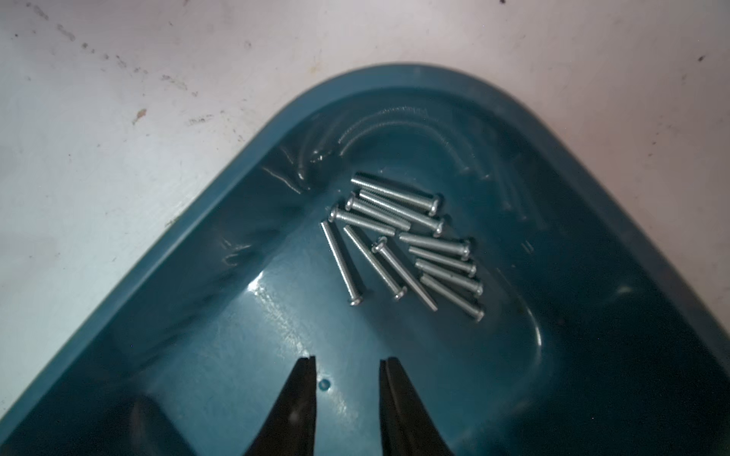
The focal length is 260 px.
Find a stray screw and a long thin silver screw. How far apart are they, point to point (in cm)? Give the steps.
Stray screw: pixel (434, 224), depth: about 12.5 cm
Long thin silver screw: pixel (399, 290), depth: about 13.0 cm
Difference across the image: about 3.6 cm
Depth difference = 13.0 - 12.5 = 0.5 cm
Total distance = sqrt(difference across the image^2 + depth difference^2) = sqrt(3.6^2 + 0.5^2) = 3.6 cm
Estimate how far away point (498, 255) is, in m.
0.124
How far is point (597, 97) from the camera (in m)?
0.119
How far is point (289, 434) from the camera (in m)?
0.062
